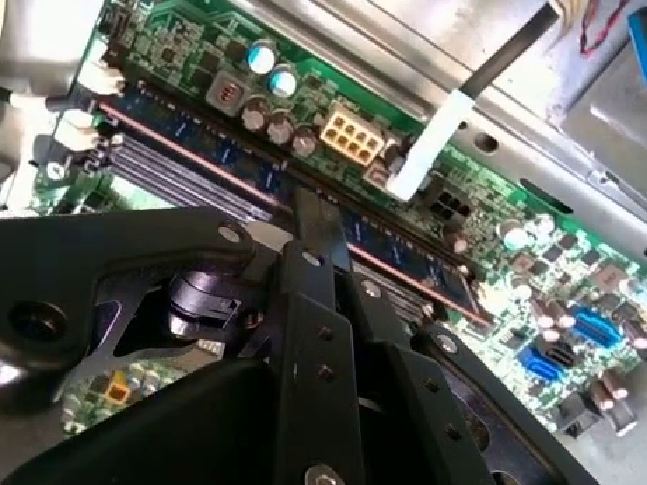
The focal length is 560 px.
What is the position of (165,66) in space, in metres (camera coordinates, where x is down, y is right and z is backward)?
(-0.056, -0.050, -0.173)

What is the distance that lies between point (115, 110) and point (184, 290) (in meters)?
0.068

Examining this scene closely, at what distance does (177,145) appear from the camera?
5.92 inches

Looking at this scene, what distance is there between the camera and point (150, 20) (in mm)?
166

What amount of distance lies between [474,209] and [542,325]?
0.199 ft

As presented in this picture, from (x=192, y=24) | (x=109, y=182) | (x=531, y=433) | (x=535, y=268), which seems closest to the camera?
(x=531, y=433)

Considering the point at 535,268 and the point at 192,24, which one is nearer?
the point at 192,24

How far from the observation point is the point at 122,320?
9.3 cm

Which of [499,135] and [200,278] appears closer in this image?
[200,278]

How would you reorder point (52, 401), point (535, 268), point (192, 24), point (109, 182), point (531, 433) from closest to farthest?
point (52, 401) → point (531, 433) → point (192, 24) → point (109, 182) → point (535, 268)

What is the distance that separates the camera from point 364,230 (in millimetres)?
180

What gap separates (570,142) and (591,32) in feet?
0.121

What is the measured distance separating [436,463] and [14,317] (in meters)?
0.058

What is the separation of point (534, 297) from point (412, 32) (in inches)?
4.36

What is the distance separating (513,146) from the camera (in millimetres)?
202

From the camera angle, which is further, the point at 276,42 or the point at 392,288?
the point at 392,288

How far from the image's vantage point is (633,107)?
16.7 centimetres

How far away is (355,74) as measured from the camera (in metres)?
0.184

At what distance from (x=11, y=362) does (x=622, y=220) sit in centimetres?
21.8

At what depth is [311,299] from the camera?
10.7 cm

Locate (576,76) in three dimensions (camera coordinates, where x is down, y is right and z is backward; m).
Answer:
(-0.057, 0.086, -0.196)

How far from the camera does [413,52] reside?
18.7 centimetres

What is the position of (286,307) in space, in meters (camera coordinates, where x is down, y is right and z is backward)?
(0.011, -0.007, -0.097)
